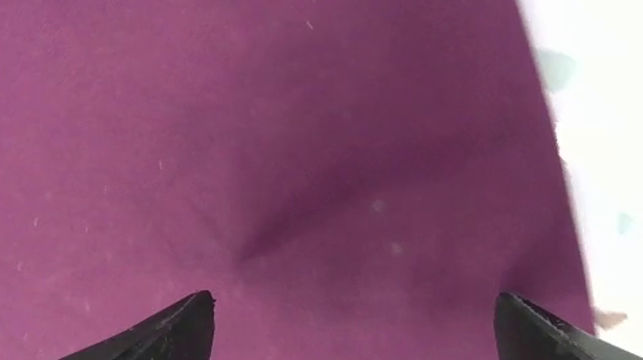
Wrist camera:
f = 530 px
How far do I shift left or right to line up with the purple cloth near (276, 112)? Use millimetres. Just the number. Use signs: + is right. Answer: -20
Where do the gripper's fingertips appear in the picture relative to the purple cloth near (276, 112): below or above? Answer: Below.
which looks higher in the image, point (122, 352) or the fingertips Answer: The fingertips.
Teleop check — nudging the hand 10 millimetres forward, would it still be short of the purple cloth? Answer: Yes.
